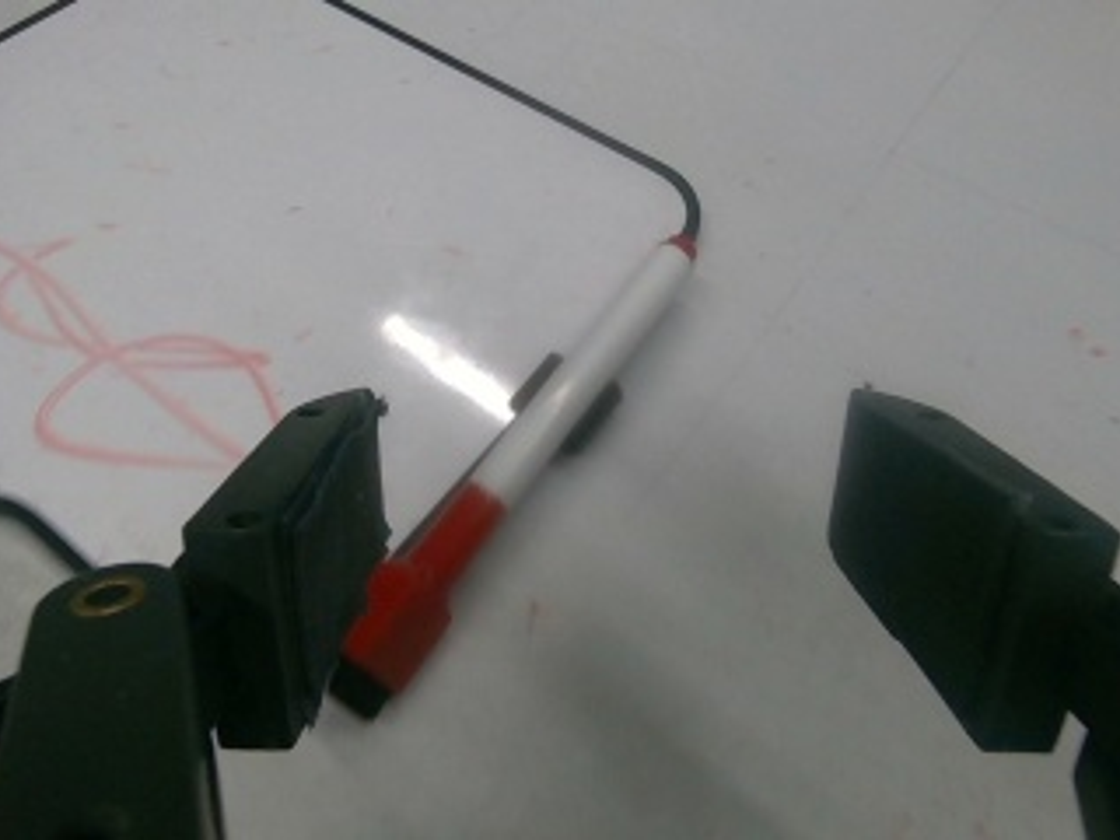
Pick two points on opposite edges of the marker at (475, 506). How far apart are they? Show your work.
Real size ≈ 11.8 cm
Edge pixels: (343, 698), (651, 252)
Size in pixels = √((651 - 343)² + (698 - 252)²) = 542 px
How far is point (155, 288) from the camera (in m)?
0.18
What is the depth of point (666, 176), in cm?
20.1
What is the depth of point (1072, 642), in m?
0.07
